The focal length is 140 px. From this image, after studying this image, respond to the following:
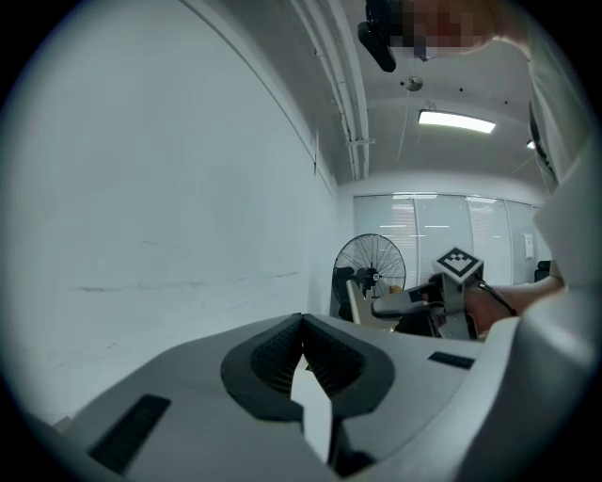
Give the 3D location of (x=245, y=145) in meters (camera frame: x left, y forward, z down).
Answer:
(0.234, 0.521, -0.415)

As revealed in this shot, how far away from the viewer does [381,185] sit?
214.3cm

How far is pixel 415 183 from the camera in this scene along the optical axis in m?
1.90

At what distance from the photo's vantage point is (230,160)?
1.511 feet

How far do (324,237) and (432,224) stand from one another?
6.064 ft

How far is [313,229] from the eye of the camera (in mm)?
1252

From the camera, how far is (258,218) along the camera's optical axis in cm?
61.4

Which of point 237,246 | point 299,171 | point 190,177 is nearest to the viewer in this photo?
point 190,177

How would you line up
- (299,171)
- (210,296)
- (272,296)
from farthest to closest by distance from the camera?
(299,171)
(272,296)
(210,296)

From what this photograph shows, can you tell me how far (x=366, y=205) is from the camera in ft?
7.32

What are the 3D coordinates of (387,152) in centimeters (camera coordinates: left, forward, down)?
(-158.9, 211.5, -165.1)

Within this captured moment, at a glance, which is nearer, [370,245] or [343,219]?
[370,245]

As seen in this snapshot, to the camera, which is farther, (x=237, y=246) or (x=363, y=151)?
(x=363, y=151)

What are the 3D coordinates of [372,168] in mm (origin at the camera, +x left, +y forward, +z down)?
(-1286, 2229, -1329)

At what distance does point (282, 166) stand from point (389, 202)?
2053mm

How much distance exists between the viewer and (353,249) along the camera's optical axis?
1.16 meters

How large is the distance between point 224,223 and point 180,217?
152mm

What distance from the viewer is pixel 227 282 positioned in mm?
457

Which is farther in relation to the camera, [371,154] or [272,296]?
[371,154]

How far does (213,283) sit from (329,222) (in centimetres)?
157.5

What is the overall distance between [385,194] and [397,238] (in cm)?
76.2

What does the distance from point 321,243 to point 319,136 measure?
1.29 metres

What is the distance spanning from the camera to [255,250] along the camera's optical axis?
595 millimetres
